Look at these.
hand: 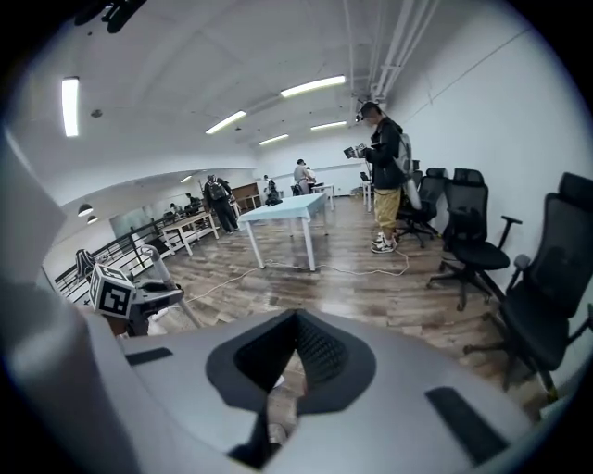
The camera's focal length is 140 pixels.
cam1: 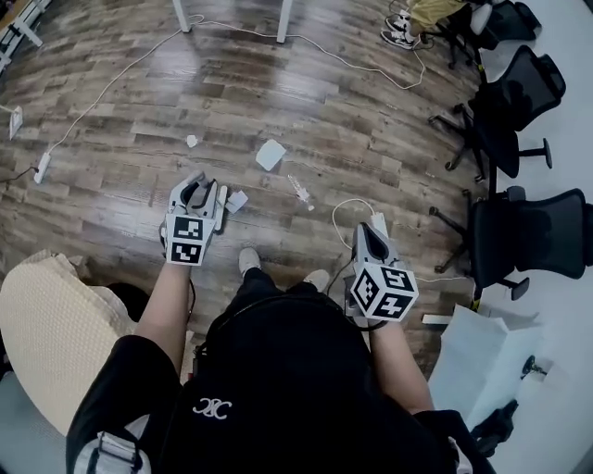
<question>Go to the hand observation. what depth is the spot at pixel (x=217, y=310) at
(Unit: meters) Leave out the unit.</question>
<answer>1.2</answer>
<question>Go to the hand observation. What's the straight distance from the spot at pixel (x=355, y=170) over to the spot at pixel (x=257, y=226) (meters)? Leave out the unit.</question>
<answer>4.6</answer>
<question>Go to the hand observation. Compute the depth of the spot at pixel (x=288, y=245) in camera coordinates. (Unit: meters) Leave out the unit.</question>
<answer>2.4</answer>
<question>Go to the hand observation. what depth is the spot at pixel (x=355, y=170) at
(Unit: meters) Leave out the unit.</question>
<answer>5.3</answer>
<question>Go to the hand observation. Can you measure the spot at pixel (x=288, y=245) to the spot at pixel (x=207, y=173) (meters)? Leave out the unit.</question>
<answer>4.8</answer>
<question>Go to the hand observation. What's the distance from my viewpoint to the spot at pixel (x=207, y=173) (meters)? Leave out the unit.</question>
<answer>4.6</answer>
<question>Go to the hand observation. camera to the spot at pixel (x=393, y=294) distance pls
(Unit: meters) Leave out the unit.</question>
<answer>1.1</answer>
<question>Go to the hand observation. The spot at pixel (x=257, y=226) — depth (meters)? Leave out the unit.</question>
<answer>3.9</answer>
